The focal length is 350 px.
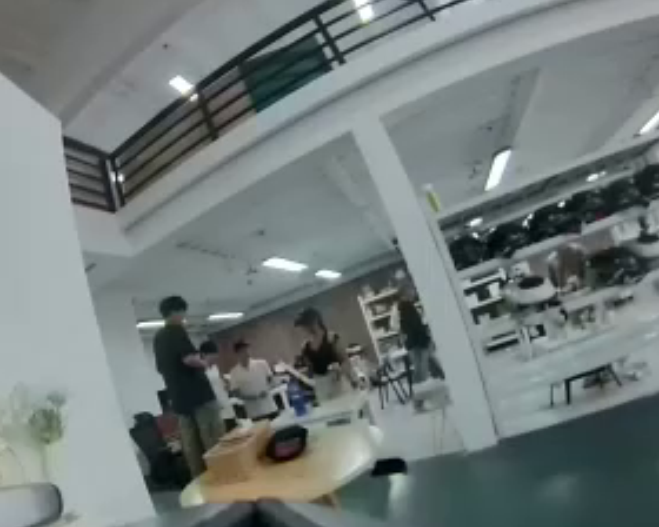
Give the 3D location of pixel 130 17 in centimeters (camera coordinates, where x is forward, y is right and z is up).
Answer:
(331.2, -209.9, 290.2)

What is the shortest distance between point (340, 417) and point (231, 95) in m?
2.982

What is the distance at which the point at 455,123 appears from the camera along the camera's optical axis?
3.347 m

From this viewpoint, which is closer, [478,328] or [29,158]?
[29,158]

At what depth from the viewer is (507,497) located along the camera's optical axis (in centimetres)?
138.2

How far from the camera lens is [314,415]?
8.380 ft

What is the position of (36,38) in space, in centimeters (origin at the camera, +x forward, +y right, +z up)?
(302.4, -323.3, 282.1)

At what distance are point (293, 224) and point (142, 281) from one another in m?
2.077

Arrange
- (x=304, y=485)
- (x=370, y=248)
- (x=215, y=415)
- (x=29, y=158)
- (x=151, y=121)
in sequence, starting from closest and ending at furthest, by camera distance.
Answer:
(x=304, y=485) → (x=29, y=158) → (x=215, y=415) → (x=151, y=121) → (x=370, y=248)

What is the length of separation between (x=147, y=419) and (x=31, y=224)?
3322 mm

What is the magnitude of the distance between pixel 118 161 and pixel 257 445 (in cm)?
356.5

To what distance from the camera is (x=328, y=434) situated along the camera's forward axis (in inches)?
41.99

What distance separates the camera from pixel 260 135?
2.707m

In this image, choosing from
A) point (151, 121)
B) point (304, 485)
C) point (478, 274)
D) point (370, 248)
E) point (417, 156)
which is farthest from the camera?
point (370, 248)

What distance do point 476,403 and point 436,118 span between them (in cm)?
242.1

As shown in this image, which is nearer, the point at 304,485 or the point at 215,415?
the point at 304,485

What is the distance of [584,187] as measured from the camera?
2.345m

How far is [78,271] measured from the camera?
878 mm

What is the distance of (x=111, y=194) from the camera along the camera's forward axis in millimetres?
3156

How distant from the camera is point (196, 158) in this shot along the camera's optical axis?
286.4cm

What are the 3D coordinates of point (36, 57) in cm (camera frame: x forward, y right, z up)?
(320.0, -337.7, 269.2)

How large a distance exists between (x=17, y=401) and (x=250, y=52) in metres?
3.373

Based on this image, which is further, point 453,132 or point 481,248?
point 453,132
